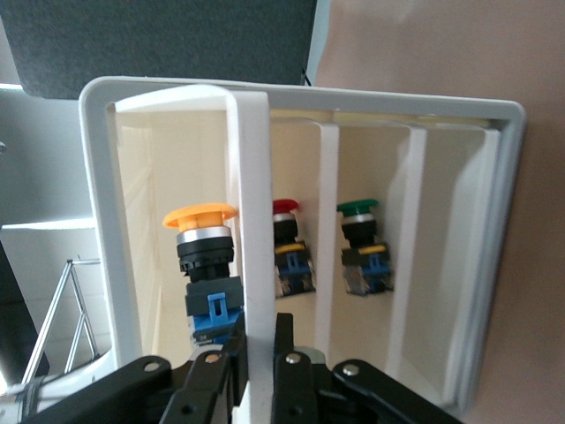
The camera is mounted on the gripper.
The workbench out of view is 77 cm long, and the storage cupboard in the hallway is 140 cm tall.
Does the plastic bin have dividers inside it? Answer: Yes, it does.
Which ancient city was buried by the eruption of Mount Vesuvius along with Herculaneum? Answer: Pompeii.
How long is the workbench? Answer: 77 cm.
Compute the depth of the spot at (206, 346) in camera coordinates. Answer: ~15.8 centimetres
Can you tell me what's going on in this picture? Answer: A white plastic bin split into compartments holds three push buttons with orange, red and green caps. Black gripper parts reach in from the bottom edge, near the orange-capped button. A metal frame stands in the background on the left.
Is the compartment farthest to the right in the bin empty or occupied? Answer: Empty.
